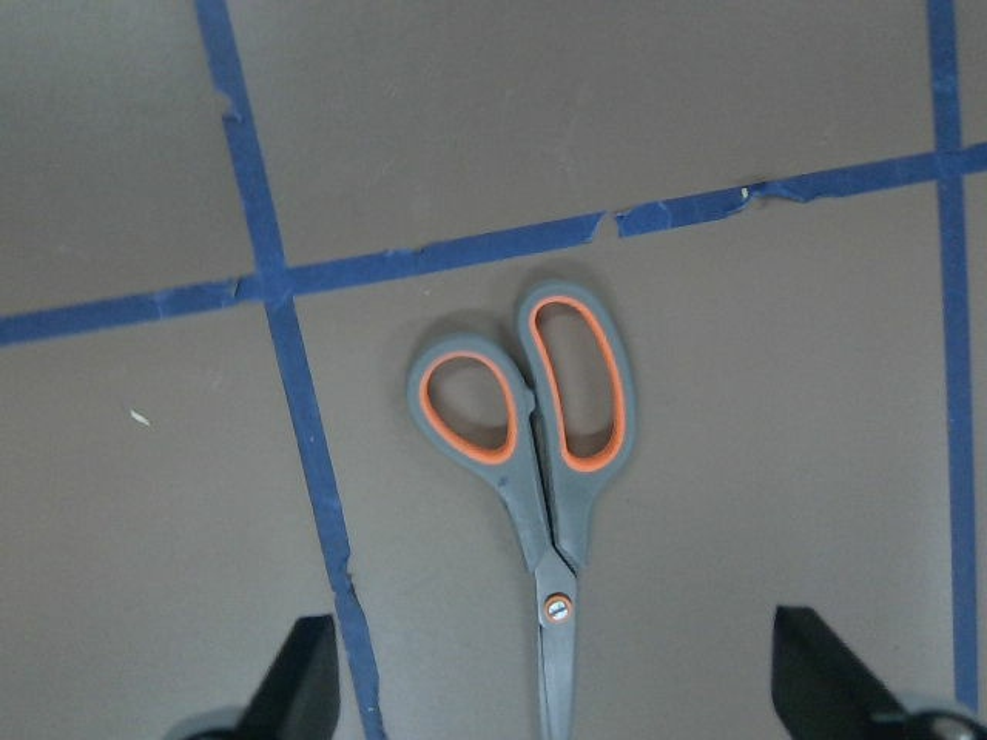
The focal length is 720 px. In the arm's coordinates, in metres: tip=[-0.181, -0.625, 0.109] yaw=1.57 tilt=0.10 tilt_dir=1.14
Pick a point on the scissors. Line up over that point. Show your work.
Scissors: at (532, 461)
Going straight down, the gripper lands at: (505, 490)
Gap right in the image ≈ 0.010 m
Gap up in the image ≈ 0.010 m
Image right, in the arm's axes = (cos(yaw), sin(yaw)) = (cos(1.57), sin(1.57)) = (0.001, 1.000)
Image up, in the arm's axes = (-sin(yaw), cos(yaw)) = (-1.000, 0.001)
Move = gap right × image right + gap up × image up = 0.010 × (0.001, 1.000) + 0.010 × (-1.000, 0.001) = (-0.010, 0.010) m
Goal = tip + move = (-0.181, -0.625) + (-0.010, 0.010) = (-0.191, -0.615) m
Length of the move = √((-0.010)² + 0.010²) = 0.014 m
Lined up before the move (within 0.02 m)? 0.014 < 0.02, so yes
